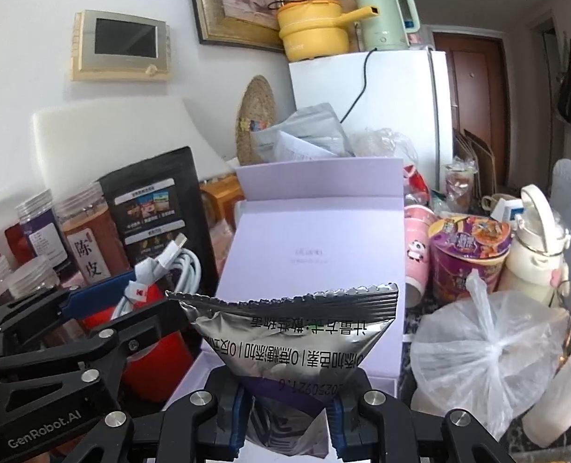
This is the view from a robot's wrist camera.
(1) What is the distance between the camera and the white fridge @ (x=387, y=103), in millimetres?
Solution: 784mm
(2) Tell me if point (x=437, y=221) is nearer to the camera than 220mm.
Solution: No
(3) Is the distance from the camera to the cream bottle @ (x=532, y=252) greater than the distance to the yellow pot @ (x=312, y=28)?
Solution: No
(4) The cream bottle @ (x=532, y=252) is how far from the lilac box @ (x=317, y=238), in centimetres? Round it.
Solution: 29cm
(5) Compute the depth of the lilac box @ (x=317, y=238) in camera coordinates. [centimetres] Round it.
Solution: 35cm
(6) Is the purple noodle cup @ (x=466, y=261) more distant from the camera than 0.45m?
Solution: No
